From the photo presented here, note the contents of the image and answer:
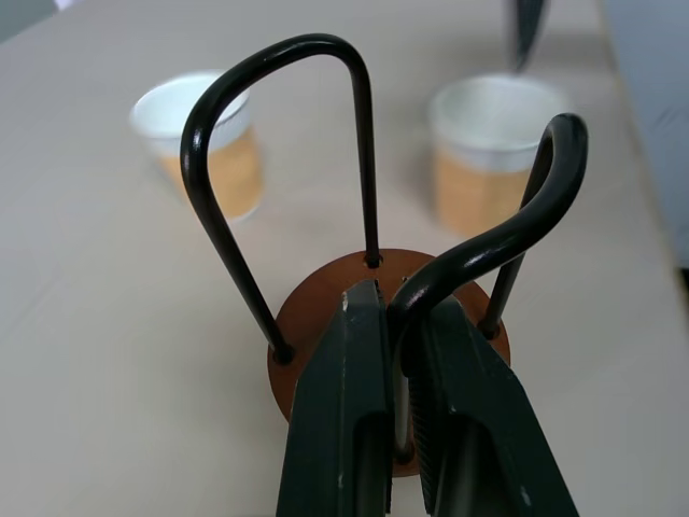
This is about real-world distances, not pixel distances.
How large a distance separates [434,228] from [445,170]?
1.98 inches

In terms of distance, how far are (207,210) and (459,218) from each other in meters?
0.21

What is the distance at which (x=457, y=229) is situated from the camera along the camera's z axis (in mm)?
281

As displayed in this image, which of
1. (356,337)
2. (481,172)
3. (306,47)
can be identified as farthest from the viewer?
(481,172)

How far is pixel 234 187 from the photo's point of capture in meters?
0.29

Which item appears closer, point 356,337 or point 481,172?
point 356,337

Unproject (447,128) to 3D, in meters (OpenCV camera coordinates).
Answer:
(0.058, -0.075, 0.241)

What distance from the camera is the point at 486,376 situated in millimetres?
64

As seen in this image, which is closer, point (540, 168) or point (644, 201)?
point (540, 168)

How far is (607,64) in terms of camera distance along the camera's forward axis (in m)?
0.39

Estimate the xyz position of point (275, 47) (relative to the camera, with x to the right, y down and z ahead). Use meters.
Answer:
(-0.014, -0.044, 0.087)

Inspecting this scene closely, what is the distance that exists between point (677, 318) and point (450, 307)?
0.23m

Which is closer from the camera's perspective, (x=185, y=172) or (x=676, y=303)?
(x=185, y=172)

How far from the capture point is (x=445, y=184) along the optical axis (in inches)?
10.20

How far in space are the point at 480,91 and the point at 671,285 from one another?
0.16 meters

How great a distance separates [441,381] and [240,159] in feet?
0.84

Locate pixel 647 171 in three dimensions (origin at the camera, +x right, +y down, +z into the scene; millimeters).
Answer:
(221, -65, 306)

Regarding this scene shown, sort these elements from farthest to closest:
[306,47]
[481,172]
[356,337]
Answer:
1. [481,172]
2. [306,47]
3. [356,337]

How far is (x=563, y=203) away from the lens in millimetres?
69

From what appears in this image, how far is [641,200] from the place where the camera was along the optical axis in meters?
0.29

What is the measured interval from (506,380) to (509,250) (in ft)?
0.07

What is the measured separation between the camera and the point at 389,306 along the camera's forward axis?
0.246 feet

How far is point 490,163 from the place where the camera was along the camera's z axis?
0.23 meters
